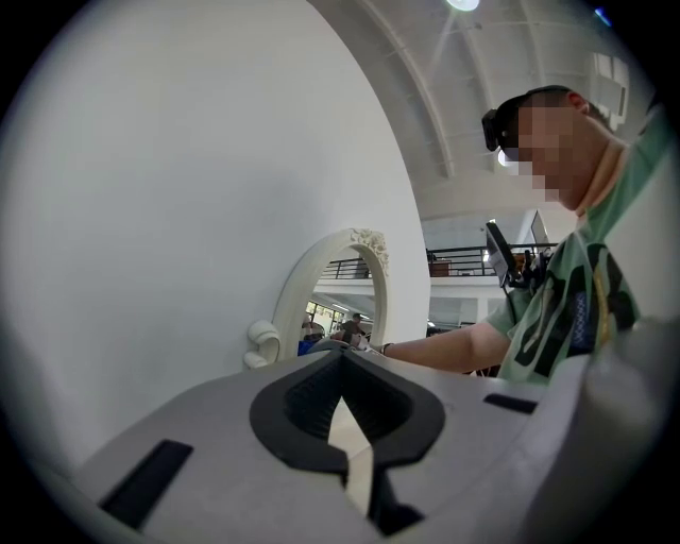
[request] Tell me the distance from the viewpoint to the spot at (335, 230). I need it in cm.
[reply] 49.2
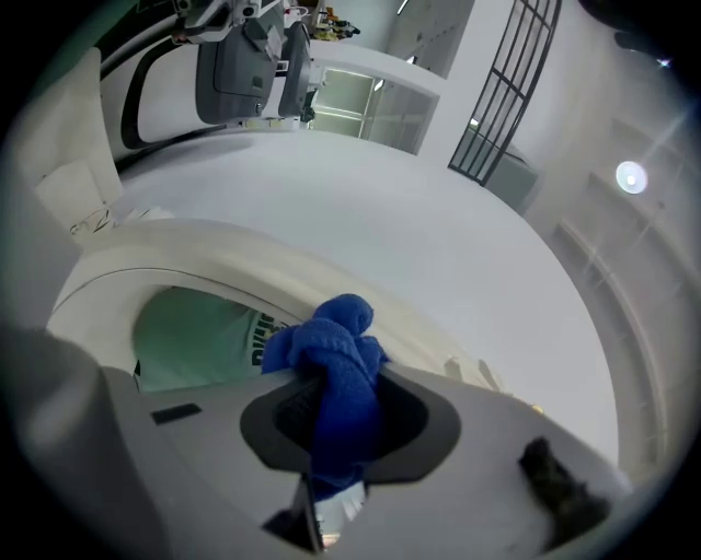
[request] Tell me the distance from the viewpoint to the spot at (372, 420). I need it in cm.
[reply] 7.4
